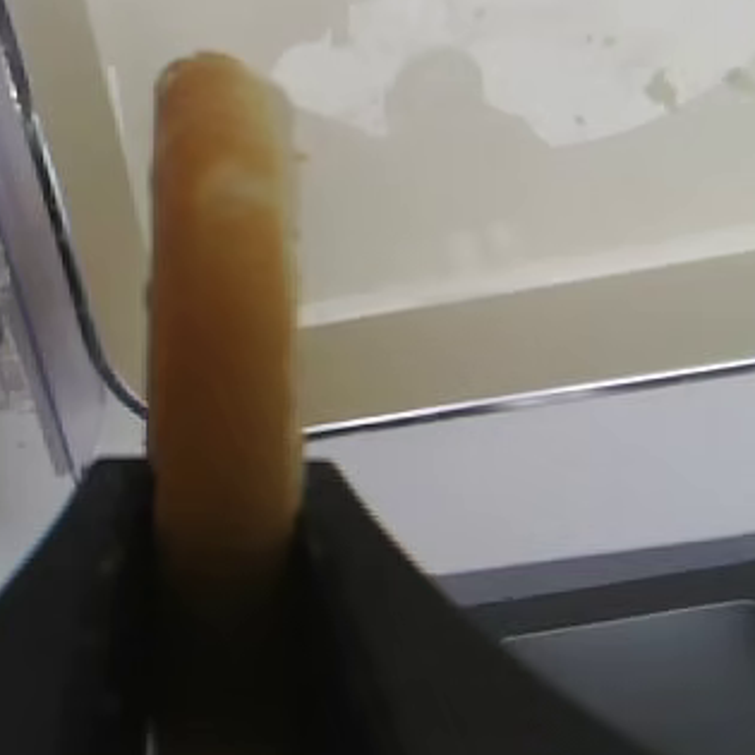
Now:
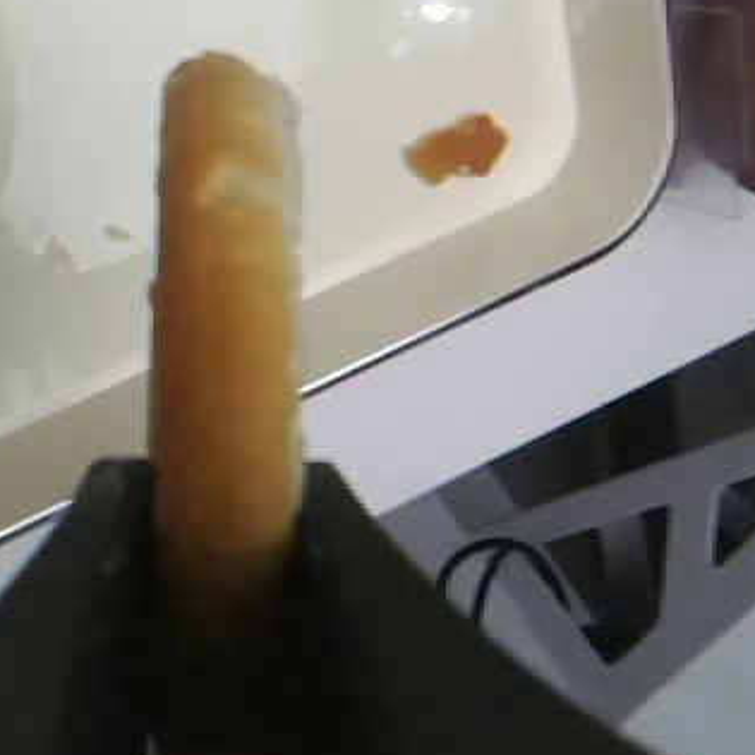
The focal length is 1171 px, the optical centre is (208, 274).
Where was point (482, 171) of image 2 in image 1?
out of view
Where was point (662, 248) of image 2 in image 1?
out of view
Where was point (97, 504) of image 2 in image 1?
on the gripper
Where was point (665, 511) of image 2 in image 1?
out of view
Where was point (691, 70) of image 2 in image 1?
out of view
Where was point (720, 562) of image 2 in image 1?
out of view
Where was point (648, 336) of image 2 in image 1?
out of view
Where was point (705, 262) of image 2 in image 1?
out of view
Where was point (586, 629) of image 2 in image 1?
out of view
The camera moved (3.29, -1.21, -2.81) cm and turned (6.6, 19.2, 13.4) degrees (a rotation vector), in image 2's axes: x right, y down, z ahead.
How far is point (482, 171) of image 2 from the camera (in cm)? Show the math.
Match in image 1: out of view, so can't triangulate
Depth by eye ~ 28.6 cm
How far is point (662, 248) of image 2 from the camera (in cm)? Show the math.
Match in image 1: out of view, so can't triangulate
Depth by eye ~ 32.4 cm
